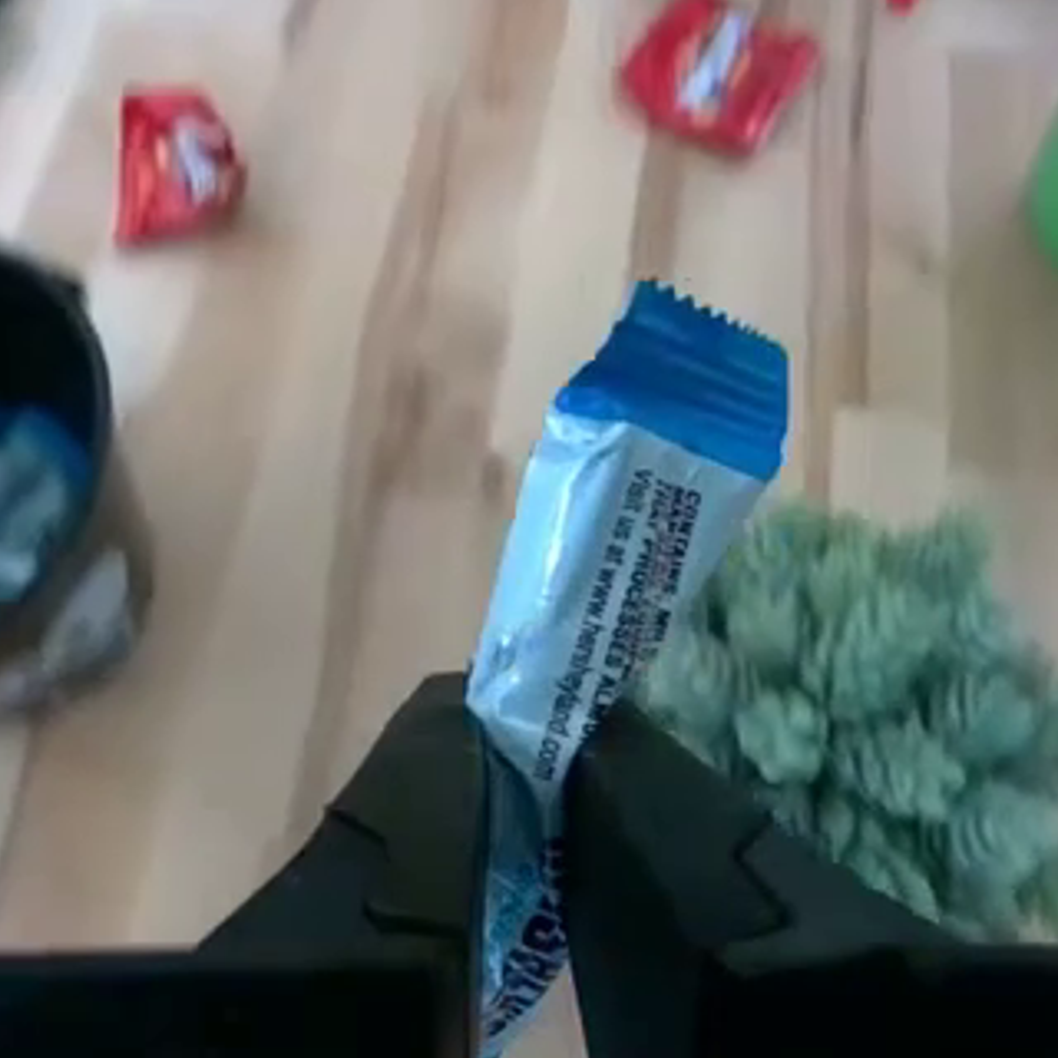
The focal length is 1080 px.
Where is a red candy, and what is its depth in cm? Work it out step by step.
Position in the image: (715, 67)
Edge pixels: (647, 35), (781, 107)
Size in pixels = √((781 - 647)² + (107 - 35)²) = 152 px
Actual size ≈ 7.0 cm
Depth = focal length · actual size / size in pixels = 1080 · 7.0 / 152 = 49.7 cm
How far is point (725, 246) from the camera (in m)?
0.450
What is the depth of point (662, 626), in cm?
8.9
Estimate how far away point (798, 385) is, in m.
0.424
